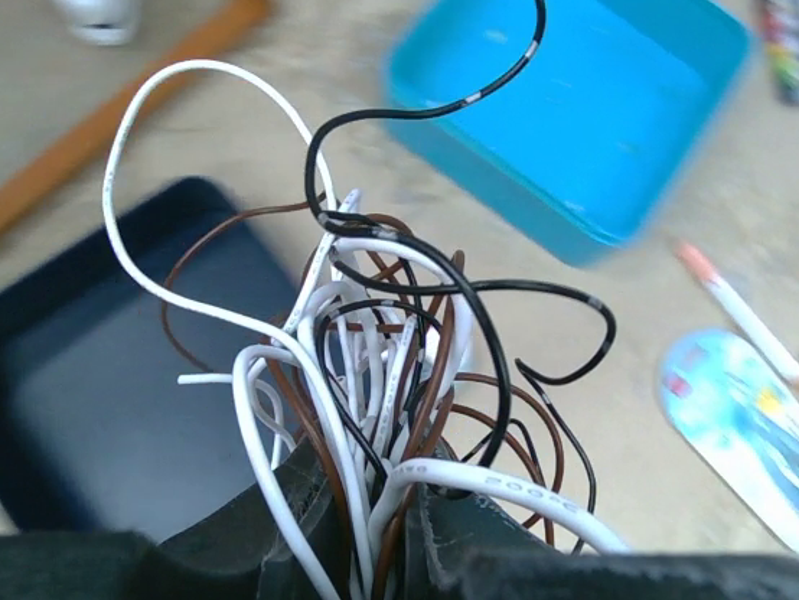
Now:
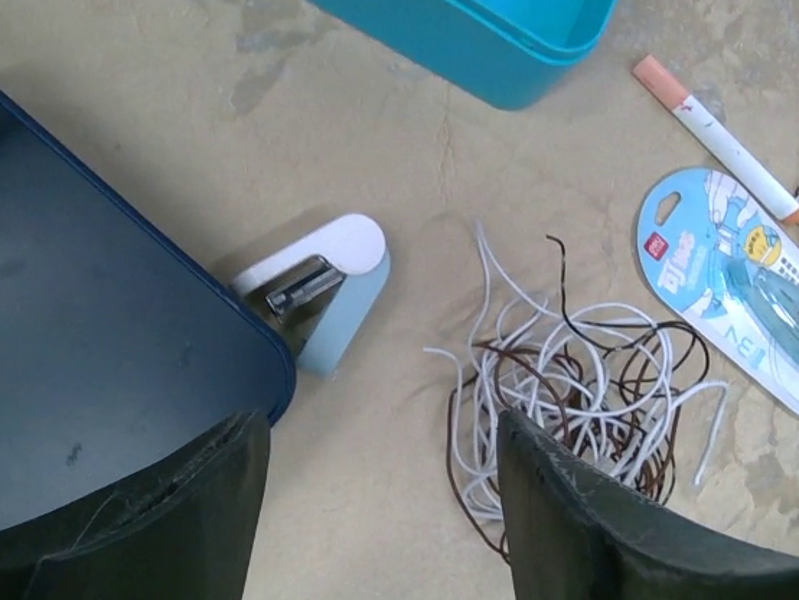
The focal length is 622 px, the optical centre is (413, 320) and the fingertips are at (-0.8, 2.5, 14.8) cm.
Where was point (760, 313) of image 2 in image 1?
[762, 455]
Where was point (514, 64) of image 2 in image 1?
[580, 240]
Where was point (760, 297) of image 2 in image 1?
[763, 442]
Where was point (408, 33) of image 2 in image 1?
[508, 207]
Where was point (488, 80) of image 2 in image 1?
[561, 246]
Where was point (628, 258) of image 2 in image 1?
[651, 391]
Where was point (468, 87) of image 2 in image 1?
[546, 247]
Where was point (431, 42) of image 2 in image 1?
[523, 215]
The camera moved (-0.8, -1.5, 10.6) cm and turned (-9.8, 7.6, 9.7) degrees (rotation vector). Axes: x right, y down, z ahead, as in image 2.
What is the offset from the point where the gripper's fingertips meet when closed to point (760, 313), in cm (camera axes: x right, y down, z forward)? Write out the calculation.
In image 1: (762, 455)
Lens distortion: small
Without the rotation = (762, 455) rotated by (9.8, -7.6, -9.7) degrees = (664, 293)
Disparity in x = 664 - 760 = -96 px
Pixels from centre = 664 - 413 = 251 px
Depth = (focal length * move right - pixels from centre * move ahead) / disparity = (622 * (-0.8) - 251 * 10.6) / (-96) = (-497.6 - 2660.6) / (-96) = -3158.2 / (-96) = 32.9 cm
Right of the camera ~ 18.6 cm
Down from the camera ~ -0.4 cm
Offset = (right, down, depth) - fingertips = (18.6, -0.4, 32.9) - (-0.8, 2.5, 14.8) = (19.4, -2.9, 18.1) cm
Would the fingertips close on that exact spot? no
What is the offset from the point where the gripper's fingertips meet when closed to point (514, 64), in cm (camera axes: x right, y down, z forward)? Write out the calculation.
In image 1: (580, 240)
Lens distortion: small
Without the rotation = (580, 240) rotated by (9.8, -7.6, -9.7) degrees = (474, 111)
Disparity in y = 111 - 64 = 47 px
Pixels from centre = 111 - 320 = -209 px
Depth = (focal length * move down - pixels from centre * move ahead) / disparity = (622 * (-1.5) - (-209) * 10.6) / 47 = (-933 - (-2215.4)) / 47 = 1282.4 / 47 = 27.3 cm
Right of the camera = (x - centre x) * depth / focal length = (514 - 413) * 27.3 / 622 = 4.4 cm
Down from the camera = (y - centre y) * depth / focal length = (64 - 320) * 27.3 / 622 = -11.2 cm
Offset = (right, down, depth) - fingertips = (4.4, -11.2, 27.3) - (-0.8, 2.5, 14.8) = (5.2, -13.7, 12.5) cm
Would the fingertips close on that exact spot? no
